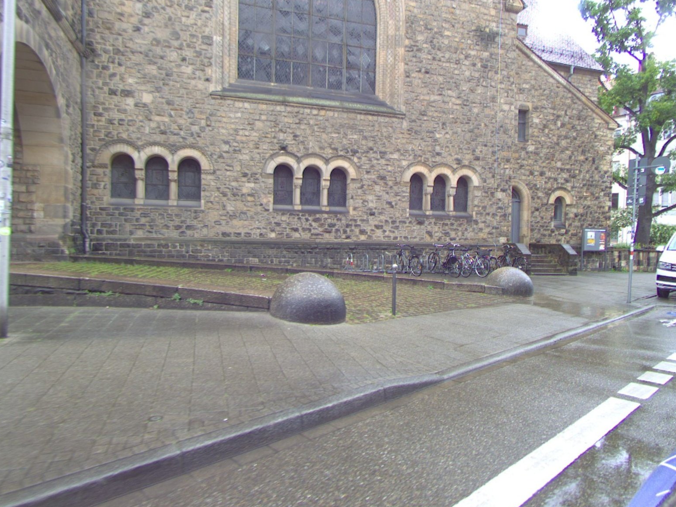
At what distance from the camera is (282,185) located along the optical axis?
15.6 meters

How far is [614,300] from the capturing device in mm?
11117

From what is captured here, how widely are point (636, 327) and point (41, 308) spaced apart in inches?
401

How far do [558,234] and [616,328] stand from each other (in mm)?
13600

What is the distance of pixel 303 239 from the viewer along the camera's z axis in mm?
15489

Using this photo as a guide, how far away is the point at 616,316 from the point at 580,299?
2484mm

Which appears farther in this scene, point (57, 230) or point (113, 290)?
point (57, 230)

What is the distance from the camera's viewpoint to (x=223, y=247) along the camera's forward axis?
14.6 meters

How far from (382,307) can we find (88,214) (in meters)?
10.3

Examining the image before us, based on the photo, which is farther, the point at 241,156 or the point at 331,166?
the point at 331,166

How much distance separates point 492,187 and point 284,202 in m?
8.54

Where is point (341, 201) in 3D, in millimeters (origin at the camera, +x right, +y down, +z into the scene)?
(104, -1897, 16392)

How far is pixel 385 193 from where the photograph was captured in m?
16.4

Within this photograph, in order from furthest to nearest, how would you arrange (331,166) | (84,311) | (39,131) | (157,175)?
(331,166) → (157,175) → (39,131) → (84,311)

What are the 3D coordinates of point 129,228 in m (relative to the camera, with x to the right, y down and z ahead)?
(-6.74, -0.79, 13.81)

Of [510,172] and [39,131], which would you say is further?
[510,172]

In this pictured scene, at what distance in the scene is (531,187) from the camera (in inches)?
772

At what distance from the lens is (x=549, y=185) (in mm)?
19941

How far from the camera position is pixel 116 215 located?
13698 mm

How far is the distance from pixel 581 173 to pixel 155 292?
20.0 meters

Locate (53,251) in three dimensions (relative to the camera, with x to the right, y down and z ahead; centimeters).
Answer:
(-778, -7, 1163)

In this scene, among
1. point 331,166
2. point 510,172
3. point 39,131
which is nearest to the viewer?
point 39,131

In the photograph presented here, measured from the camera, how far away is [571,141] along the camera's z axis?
20.3 m
